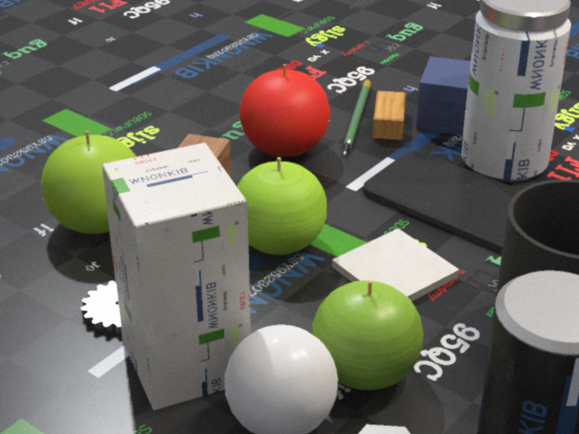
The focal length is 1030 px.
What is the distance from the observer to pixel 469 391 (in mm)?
651

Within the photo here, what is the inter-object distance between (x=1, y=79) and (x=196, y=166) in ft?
1.55

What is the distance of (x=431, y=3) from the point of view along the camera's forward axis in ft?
3.83

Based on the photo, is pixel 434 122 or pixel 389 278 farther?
pixel 434 122

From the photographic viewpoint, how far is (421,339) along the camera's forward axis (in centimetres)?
63.5

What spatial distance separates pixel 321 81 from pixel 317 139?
154 mm

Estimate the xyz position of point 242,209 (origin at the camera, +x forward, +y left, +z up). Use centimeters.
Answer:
(58.2, 2.6, 0.4)

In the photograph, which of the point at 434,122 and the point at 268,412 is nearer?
the point at 268,412

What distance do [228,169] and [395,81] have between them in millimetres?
238

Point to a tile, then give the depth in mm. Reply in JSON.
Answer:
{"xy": [397, 265], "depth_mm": 749}

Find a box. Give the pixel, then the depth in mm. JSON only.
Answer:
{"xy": [178, 268], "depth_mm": 587}

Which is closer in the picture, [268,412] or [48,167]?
[268,412]

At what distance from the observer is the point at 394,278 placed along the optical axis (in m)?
0.74

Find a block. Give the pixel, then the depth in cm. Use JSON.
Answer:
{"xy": [389, 116], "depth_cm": 90.4}

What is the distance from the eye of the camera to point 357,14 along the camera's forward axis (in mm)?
1143

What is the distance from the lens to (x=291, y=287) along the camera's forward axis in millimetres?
739

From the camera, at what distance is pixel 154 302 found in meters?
0.59

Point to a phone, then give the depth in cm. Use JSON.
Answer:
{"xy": [445, 196], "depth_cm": 82.2}

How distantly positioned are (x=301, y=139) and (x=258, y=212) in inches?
5.49

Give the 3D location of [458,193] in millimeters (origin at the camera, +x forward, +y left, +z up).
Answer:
(825, -135, 18)

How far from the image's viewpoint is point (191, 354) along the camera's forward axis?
2.051 ft
